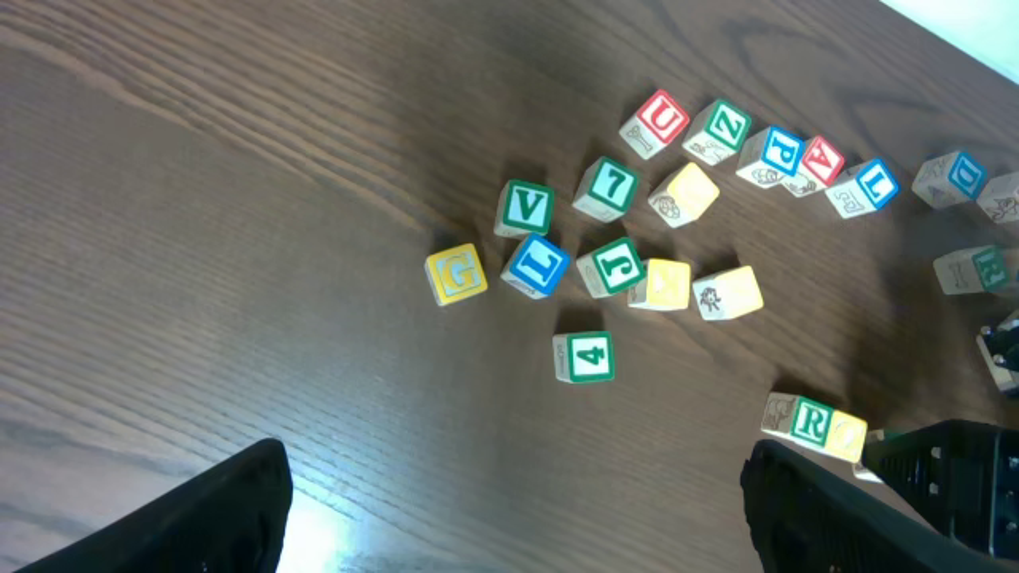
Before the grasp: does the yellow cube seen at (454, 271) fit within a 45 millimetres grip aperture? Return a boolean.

true

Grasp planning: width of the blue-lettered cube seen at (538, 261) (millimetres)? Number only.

33

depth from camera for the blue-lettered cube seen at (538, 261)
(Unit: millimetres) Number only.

322

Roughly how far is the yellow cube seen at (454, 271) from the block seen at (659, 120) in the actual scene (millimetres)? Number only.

175

